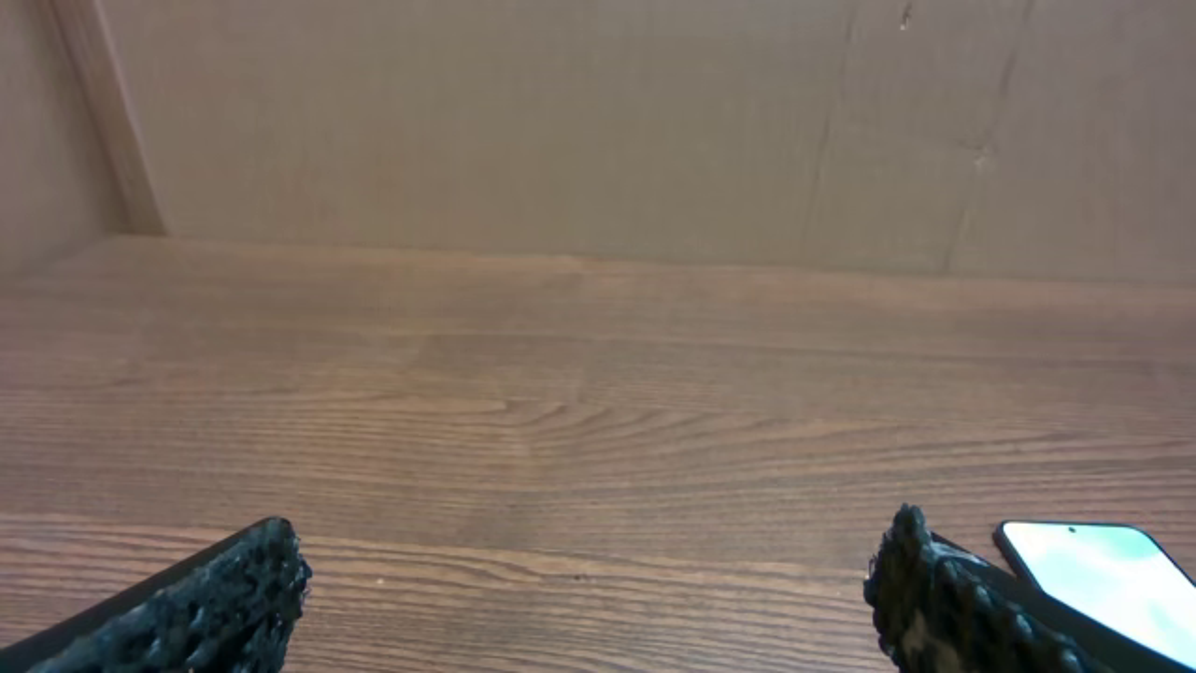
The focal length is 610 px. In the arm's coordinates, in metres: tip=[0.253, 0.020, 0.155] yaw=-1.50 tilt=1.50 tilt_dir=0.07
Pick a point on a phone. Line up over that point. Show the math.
Phone: at (1103, 569)
Where the gripper would land: below the image
Gap right in the image ≈ 0.252 m
Gap up in the image ≈ 0.131 m
Image right, in the arm's axes = (cos(yaw), sin(yaw)) = (cos(-1.50), sin(-1.50)) = (0.071, -0.997)
Image up, in the arm's axes = (-sin(yaw), cos(yaw)) = (0.997, 0.071)
Move = gap right × image right + gap up × image up = 0.252 × (0.071, -0.997) + 0.131 × (0.997, 0.071) = (0.148, -0.242) m
Goal = tip + move = (0.253, 0.020) + (0.148, -0.242) = (0.401, -0.222) m
Length of the move = √(0.148² + (-0.242)²) = 0.284 m
Lined up already (within 0.02 m)? 0.284 ≥ 0.02, so no
